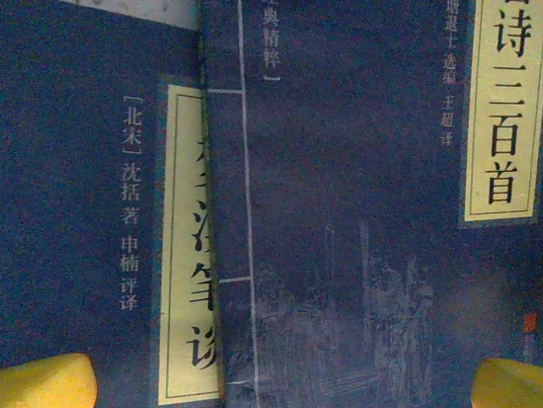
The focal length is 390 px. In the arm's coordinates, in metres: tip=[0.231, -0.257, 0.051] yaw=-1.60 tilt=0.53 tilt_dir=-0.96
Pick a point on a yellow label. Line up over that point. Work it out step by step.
Yellow label: at (499, 109)
Where the gripper would land: (255, 348)
Error right in the image ≈ 0.086 m
Error up in the image ≈ 0.071 m
Image right, in the arm's axes = (cos(yaw), sin(yaw)) = (cos(-1.60), sin(-1.60)) = (-0.029, -1.000)
Image up, in the arm's axes = (-sin(yaw), cos(yaw)) = (1.000, -0.029)
Move = error right × image right + error up × image up = 0.086 × (-0.029, -1.000) + 0.071 × (1.000, -0.029) = (0.069, -0.088) m
Goal = tip + move = (0.231, -0.257) + (0.069, -0.088) = (0.300, -0.345) m
Distance to move = √(0.069² + (-0.088)²) = 0.112 m
Lined up to begin with (within 0.02 m)? 0.112 ≥ 0.02, so no
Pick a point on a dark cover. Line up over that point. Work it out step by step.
Dark cover: at (355, 296)
Where the gripper would land: (255, 348)
Error right in the image ≈ 0.033 m
Error up in the image ≈ 0.012 m
Image right, in the arm's axes = (cos(yaw), sin(yaw)) = (cos(-1.60), sin(-1.60)) = (-0.029, -1.000)
Image up, in the arm's axes = (-sin(yaw), cos(yaw)) = (1.000, -0.029)
Move = error right × image right + error up × image up = 0.033 × (-0.029, -1.000) + 0.012 × (1.000, -0.029) = (0.011, -0.033) m
Goal = tip + move = (0.231, -0.257) + (0.011, -0.033) = (0.242, -0.290) m
Distance to move = √(0.011² + (-0.033)²) = 0.035 m
Lined up to begin with (within 0.02 m)? 0.035 ≥ 0.02, so no
